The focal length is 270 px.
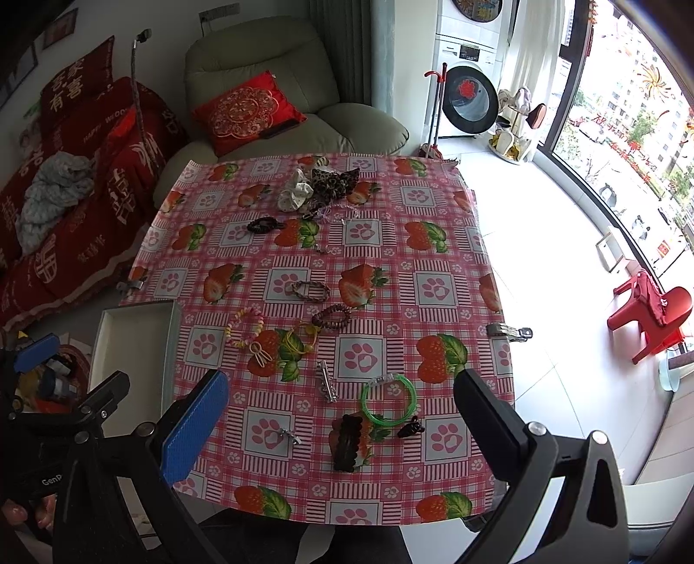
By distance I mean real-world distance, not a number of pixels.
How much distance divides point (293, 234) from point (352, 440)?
1.257 feet

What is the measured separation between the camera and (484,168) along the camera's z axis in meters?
1.599

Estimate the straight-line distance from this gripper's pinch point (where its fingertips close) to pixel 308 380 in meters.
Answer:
0.262

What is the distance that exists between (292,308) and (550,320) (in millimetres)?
1272

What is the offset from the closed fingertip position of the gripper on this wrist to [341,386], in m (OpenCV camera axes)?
(0.001, 0.092, 0.237)

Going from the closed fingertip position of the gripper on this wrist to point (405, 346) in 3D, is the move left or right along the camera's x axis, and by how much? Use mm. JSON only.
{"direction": "right", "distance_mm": 99}

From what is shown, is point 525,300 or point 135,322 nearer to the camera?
point 135,322

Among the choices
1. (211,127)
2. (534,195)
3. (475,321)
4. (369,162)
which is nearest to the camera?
(475,321)

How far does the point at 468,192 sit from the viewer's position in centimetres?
57.6

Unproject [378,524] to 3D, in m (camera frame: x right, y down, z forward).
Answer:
(0.053, 0.311, 0.261)

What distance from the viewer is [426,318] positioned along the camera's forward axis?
0.414 m

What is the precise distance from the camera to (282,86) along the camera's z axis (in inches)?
38.37

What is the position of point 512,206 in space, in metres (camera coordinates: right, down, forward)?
(1.118, -0.582, 1.402)

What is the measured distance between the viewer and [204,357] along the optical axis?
1.282ft

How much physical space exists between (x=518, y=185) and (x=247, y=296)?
2.008m

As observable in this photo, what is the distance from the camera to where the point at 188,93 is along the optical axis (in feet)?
2.952

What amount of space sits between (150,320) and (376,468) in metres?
0.467

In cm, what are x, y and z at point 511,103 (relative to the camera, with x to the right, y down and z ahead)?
(129.6, -144.9, 129.9)

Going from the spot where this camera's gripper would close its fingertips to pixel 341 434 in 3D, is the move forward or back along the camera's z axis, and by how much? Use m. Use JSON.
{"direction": "forward", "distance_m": 0.197}

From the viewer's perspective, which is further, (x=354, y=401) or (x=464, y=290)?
(x=464, y=290)

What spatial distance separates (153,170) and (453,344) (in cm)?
122.4

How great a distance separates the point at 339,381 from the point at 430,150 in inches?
57.09

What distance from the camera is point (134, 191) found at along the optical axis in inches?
32.10

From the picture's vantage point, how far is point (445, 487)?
0.282 meters

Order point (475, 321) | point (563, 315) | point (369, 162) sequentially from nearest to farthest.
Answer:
point (475, 321) → point (369, 162) → point (563, 315)

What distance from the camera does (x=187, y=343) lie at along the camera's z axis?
403 millimetres
